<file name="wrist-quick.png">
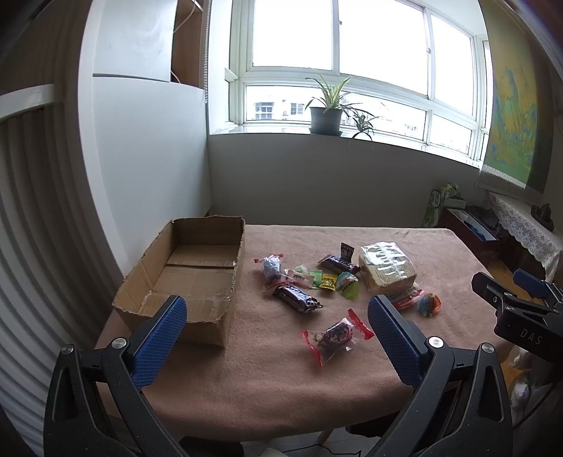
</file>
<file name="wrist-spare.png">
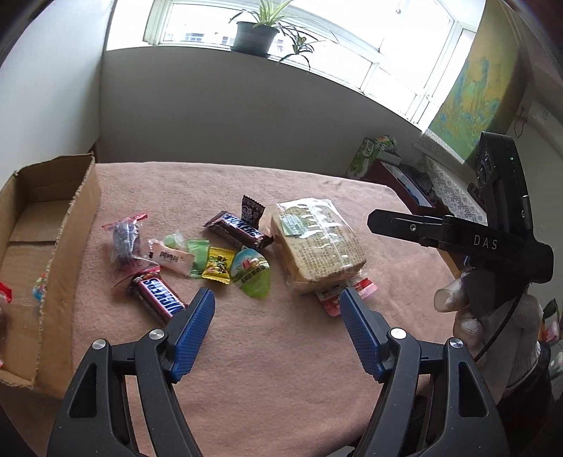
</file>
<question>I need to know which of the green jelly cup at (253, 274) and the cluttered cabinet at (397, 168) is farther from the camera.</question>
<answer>the cluttered cabinet</answer>
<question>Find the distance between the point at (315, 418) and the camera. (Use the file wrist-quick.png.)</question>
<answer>roughly 17.5 cm</answer>
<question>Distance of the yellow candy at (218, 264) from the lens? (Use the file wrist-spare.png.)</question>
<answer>roughly 21.0 cm</answer>
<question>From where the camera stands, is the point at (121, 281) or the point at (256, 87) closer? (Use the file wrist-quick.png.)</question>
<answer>the point at (121, 281)</answer>
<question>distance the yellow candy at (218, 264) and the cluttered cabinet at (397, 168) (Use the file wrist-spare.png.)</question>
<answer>roughly 103.6 cm</answer>
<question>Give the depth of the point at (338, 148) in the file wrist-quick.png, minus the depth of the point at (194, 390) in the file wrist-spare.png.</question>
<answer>71.1 cm</answer>
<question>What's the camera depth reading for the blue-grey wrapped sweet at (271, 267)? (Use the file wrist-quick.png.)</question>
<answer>roughly 35.8 cm</answer>
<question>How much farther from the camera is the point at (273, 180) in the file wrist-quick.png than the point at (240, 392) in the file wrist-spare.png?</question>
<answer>77.4 cm</answer>
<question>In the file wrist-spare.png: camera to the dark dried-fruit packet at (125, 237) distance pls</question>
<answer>roughly 16.8 cm</answer>
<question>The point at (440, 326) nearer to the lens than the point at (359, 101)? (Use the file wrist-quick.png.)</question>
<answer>yes</answer>
